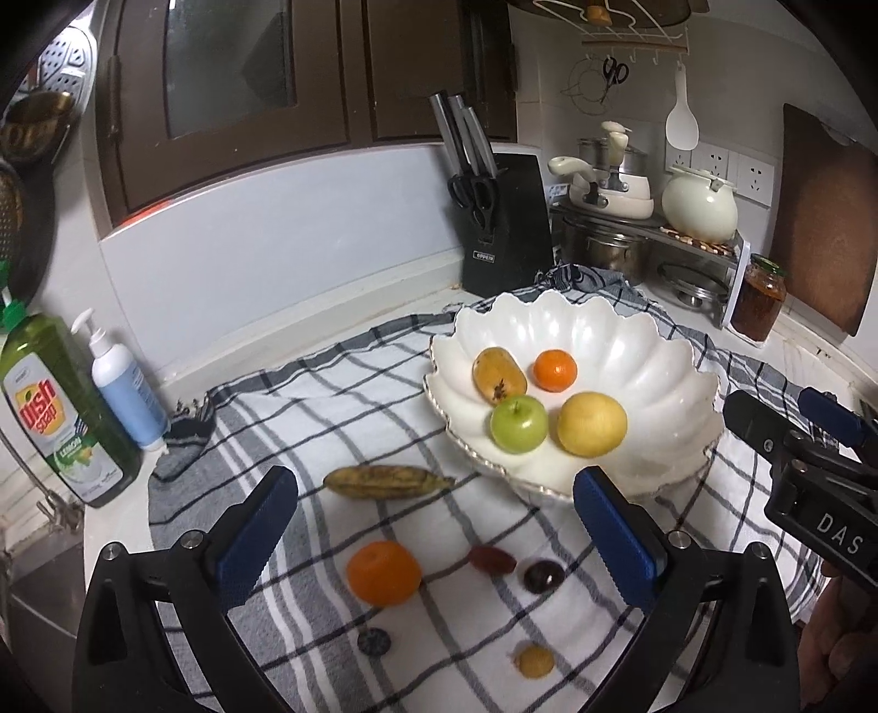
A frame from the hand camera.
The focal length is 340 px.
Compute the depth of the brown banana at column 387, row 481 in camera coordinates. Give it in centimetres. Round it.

25

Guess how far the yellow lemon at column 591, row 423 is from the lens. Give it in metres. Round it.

0.24

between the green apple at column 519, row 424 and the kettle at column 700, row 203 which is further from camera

kettle

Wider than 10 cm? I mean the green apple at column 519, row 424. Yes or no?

No.

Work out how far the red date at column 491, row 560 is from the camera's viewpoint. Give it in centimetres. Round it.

20

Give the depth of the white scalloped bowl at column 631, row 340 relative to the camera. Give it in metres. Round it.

0.35

